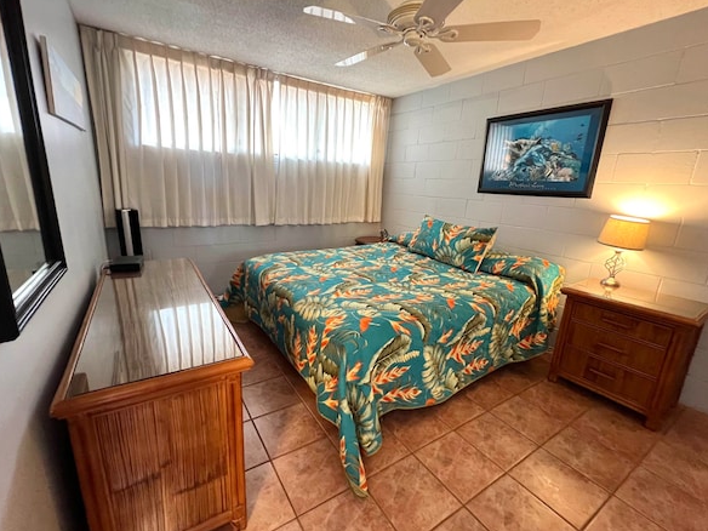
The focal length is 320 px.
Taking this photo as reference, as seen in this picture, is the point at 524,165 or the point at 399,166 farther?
the point at 399,166

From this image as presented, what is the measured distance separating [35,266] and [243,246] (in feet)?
8.23

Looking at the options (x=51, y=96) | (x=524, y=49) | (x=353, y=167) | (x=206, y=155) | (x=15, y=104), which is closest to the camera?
(x=15, y=104)

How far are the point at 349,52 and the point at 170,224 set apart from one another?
2.16 m

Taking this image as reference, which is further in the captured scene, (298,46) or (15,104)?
(298,46)

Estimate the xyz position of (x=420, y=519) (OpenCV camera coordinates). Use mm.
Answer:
(267, 1039, 1320)

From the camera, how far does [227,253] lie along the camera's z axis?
3308 mm

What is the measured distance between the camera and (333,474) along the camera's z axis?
4.90 ft

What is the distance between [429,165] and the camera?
3591 millimetres

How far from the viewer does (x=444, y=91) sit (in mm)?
3351

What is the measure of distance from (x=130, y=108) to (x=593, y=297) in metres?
3.68

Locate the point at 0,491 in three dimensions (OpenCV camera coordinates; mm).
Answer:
(-675, 431, 592)

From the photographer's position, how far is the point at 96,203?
2.27 m

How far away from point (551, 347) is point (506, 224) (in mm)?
1099

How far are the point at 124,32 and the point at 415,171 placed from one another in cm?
291

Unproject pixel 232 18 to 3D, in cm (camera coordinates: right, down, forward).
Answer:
(-82, -165, 212)

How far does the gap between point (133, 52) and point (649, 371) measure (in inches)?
165

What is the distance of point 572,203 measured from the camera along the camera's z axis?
8.23ft

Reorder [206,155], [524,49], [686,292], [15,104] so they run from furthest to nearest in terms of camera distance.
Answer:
[206,155]
[524,49]
[686,292]
[15,104]

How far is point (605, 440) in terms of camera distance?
180cm

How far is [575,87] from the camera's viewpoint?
243cm

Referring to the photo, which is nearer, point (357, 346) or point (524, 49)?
point (357, 346)

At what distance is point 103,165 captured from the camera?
2.55 m
